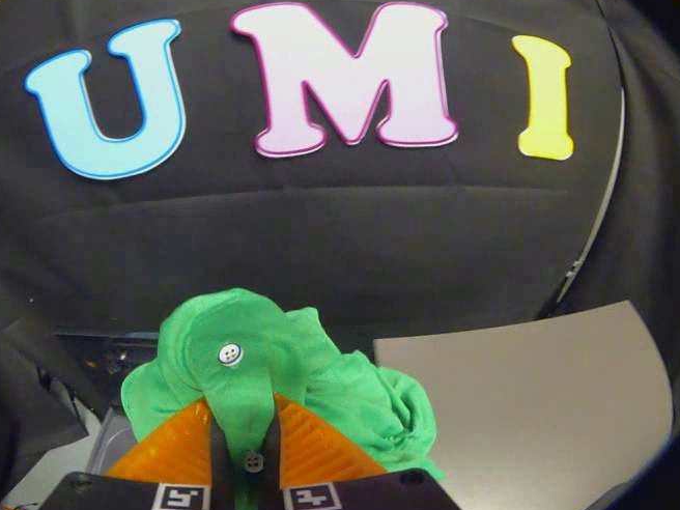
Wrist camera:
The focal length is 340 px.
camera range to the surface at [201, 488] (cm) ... 5.7
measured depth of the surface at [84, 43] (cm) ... 34.7
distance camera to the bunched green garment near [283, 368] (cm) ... 14.1
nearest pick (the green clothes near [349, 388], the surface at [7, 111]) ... green clothes near [349, 388]
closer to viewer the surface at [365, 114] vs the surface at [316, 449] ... surface at [316, 449]
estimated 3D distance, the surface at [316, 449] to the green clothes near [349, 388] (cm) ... 5.8
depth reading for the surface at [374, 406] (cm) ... 14.1
